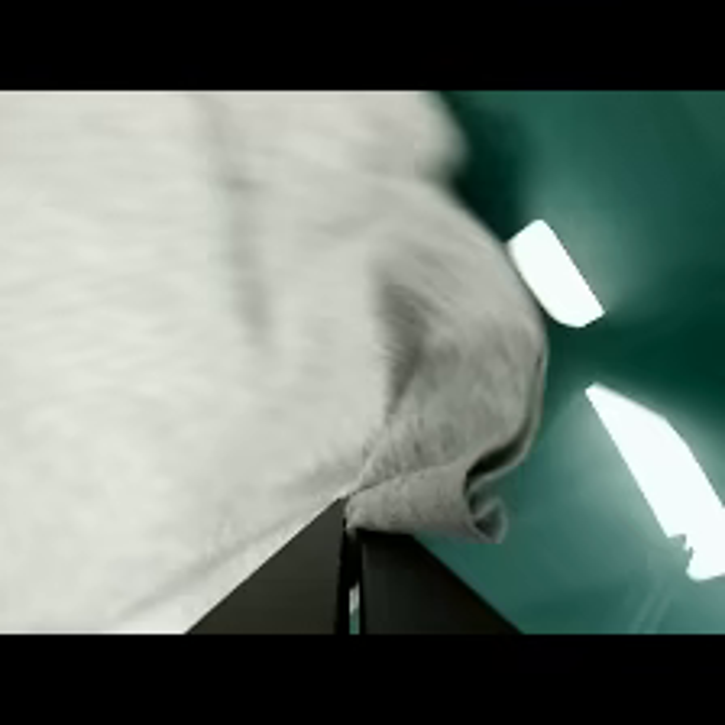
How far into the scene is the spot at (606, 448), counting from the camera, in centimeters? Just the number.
17.4
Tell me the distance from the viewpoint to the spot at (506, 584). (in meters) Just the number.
0.203
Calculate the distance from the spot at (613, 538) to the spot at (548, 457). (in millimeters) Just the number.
25
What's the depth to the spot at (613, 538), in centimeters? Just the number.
18.2
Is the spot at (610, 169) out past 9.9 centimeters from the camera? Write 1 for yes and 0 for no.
1
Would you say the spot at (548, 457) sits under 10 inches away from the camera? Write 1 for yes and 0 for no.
1
